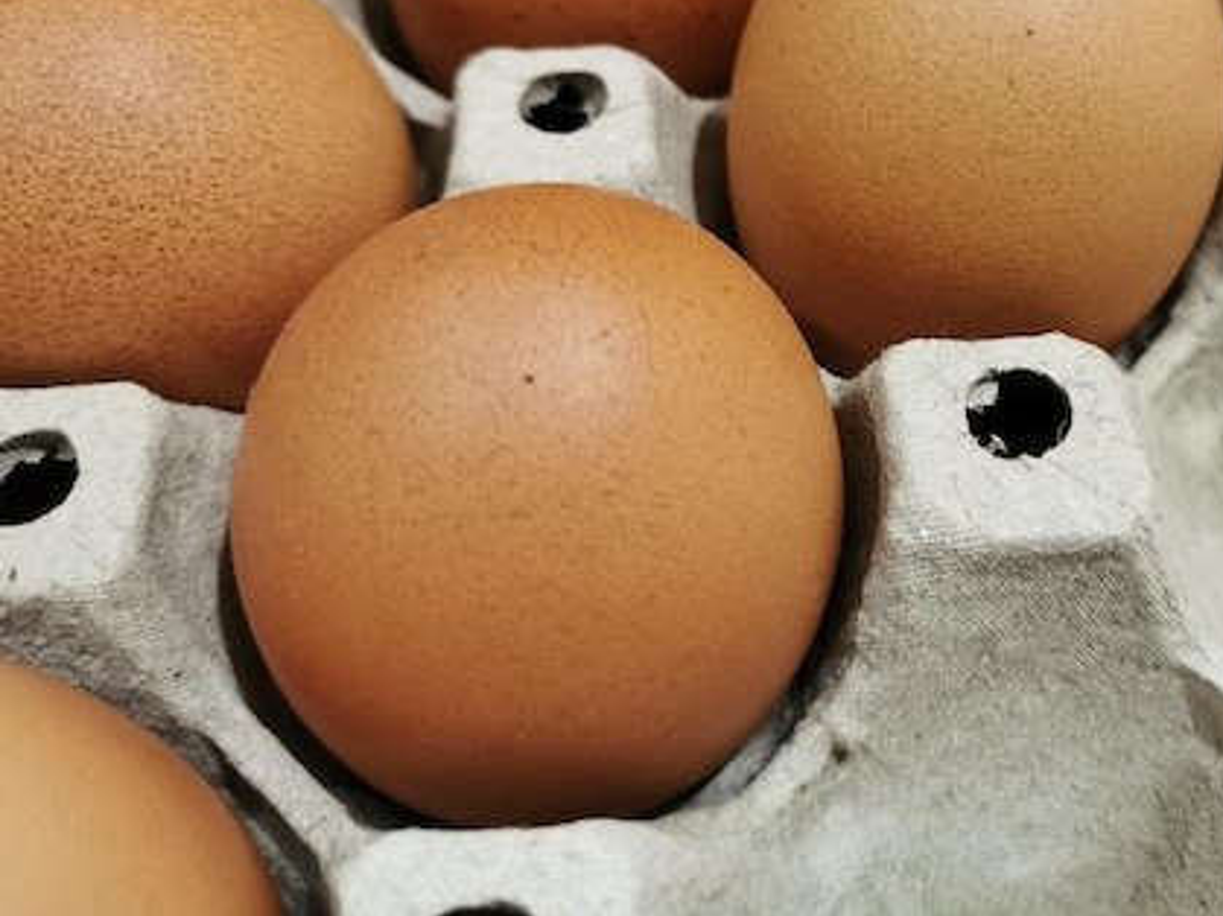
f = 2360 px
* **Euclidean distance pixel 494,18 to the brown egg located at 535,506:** 6.8 cm.
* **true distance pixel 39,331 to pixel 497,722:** 5.0 cm.
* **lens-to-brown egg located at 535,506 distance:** 16.5 cm.
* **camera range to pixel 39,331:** 18.4 cm.
